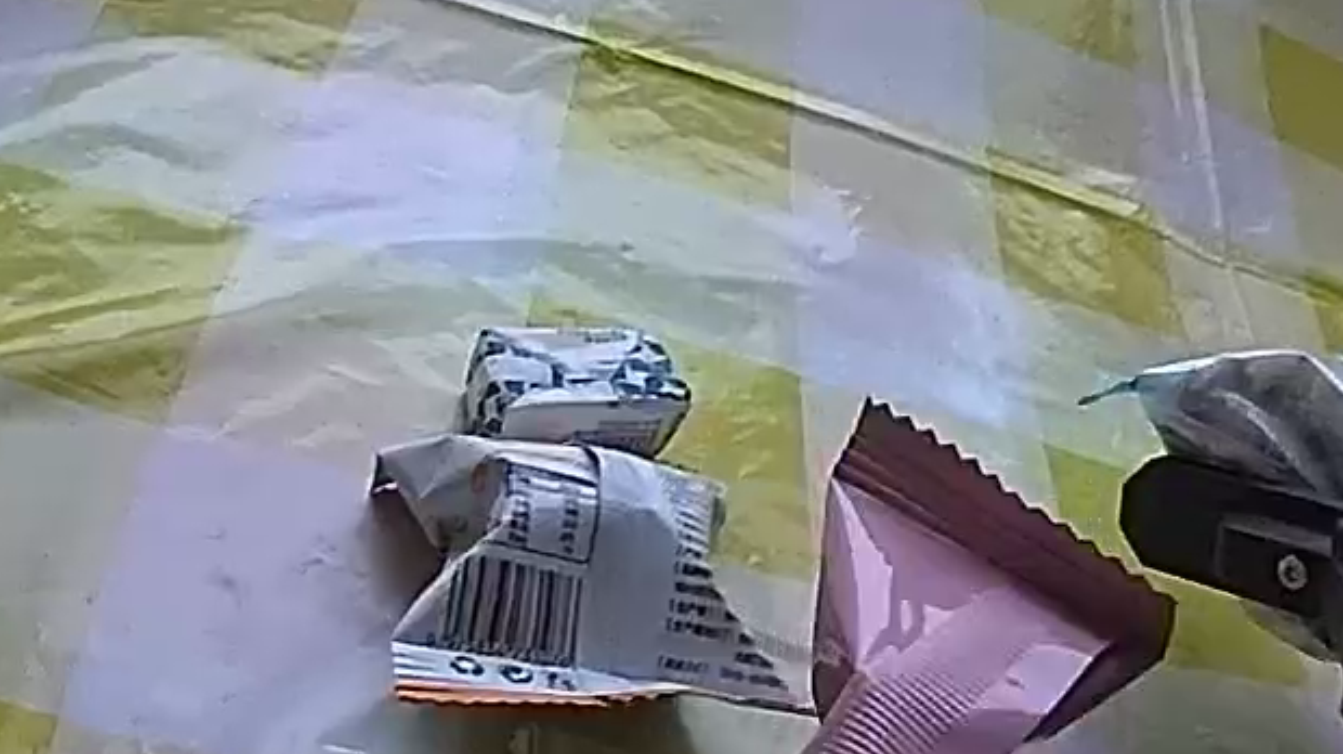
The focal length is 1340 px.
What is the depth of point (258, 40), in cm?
27.1
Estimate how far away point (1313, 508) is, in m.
0.194
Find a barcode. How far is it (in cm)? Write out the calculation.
Pixel: (518, 612)
Edges: (446, 592), (577, 623)
Size in the image = √((577 − 446)² + (623 − 592)²) = 135 px
Real size ≈ 1.8 cm
Depth = focal length × real size / size in the image = 1340 × 1.8 / 135 = 17.9 cm
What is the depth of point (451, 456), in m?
0.189
